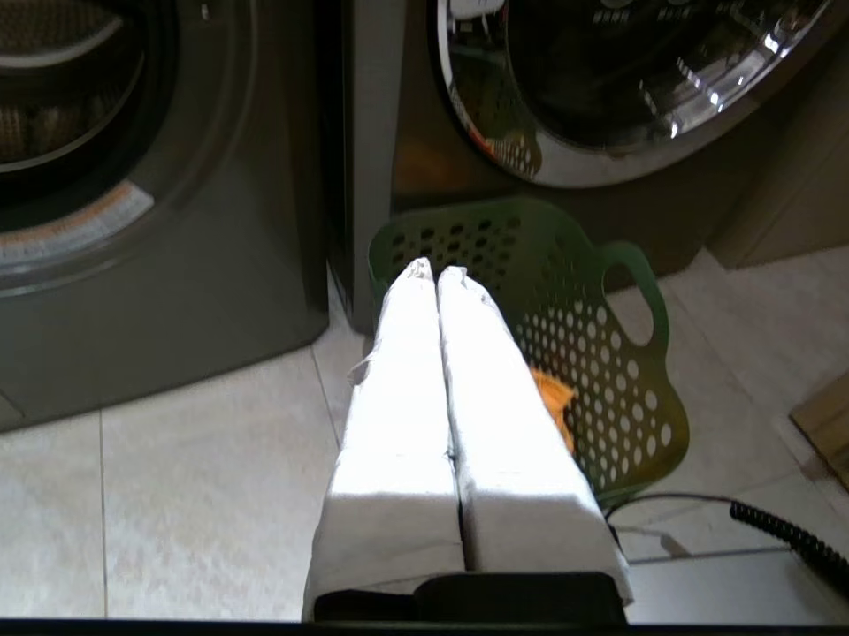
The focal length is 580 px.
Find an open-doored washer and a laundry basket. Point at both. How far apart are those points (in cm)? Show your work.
Open-doored washer: at (81, 264), depth ≈ 66.0 cm
Laundry basket: at (586, 353), depth ≈ 72.9 cm
Gap across the image ≈ 61.5 cm
Depth gap = 72.9 − 66.0 = 6.9 cm
Straight-line distance = √(gap across the image² + depth gap²) = √(61.5² + 6.9²) = 61.9 cm
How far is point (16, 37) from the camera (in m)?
0.94
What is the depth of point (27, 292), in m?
0.65
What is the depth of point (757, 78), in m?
0.71
